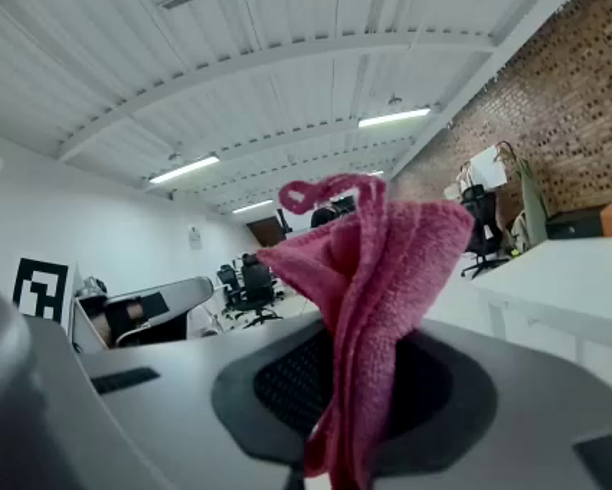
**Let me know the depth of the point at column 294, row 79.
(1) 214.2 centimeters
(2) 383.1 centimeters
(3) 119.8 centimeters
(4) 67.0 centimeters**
1

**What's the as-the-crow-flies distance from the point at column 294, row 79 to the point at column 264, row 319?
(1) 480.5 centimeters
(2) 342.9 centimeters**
2

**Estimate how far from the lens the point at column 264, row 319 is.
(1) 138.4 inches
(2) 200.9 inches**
1

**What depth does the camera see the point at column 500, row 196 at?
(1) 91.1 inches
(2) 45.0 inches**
1

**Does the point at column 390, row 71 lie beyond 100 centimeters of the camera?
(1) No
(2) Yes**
2

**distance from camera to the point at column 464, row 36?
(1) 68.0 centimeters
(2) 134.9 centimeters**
2

